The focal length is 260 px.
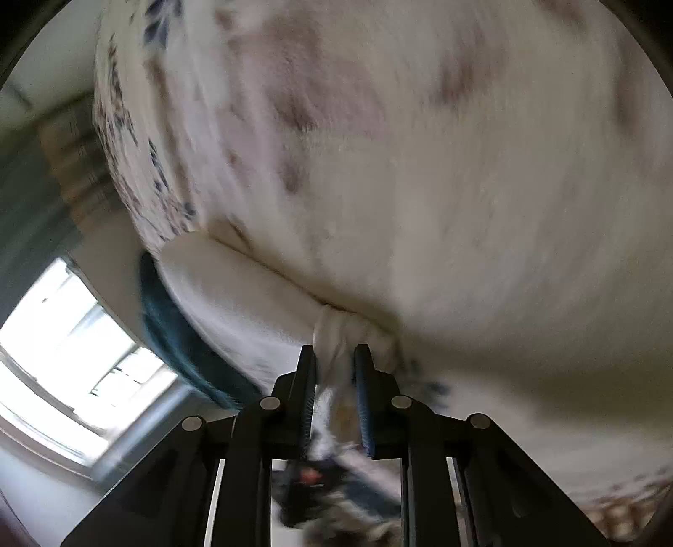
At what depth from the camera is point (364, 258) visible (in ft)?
0.352

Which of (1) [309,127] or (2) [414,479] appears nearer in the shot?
(2) [414,479]

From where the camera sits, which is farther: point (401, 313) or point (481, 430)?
point (401, 313)

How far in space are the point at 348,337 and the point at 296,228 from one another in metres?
0.060

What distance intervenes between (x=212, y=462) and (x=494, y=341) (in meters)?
0.107

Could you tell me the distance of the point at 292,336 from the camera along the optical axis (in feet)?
0.447

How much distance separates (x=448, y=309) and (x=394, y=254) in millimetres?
30

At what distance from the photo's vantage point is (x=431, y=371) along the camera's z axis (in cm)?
12.0

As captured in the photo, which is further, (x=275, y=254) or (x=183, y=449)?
(x=275, y=254)

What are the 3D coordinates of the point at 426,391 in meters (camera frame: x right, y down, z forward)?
(0.053, 0.063, 0.135)

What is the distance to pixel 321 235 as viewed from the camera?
118 mm

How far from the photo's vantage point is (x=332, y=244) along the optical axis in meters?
0.116

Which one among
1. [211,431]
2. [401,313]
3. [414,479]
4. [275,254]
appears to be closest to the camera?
[414,479]

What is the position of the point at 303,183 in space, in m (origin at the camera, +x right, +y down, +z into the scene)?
(-0.014, -0.043, 0.105)

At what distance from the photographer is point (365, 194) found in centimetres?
8.8

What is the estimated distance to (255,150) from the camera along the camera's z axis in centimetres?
11.3

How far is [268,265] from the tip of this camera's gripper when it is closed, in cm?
7.9

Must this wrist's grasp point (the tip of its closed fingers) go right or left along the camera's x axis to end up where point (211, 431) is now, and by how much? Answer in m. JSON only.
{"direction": "left", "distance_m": 0.041}

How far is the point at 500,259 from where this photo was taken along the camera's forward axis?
66 millimetres

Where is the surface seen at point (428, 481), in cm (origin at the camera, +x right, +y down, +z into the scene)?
(2.3, 4.8, 4.6)

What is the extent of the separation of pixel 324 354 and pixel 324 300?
0.036 meters

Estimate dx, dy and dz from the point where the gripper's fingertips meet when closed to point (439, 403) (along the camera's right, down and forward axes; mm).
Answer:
(60, 34, 3)

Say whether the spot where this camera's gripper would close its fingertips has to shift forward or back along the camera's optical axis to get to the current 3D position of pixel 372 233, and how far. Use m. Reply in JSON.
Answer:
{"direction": "back", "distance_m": 0.033}

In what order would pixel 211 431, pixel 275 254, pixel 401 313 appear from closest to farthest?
pixel 211 431 → pixel 401 313 → pixel 275 254

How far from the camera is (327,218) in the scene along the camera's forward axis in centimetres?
10.9

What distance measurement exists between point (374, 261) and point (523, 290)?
0.059 metres

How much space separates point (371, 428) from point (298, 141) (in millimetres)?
108
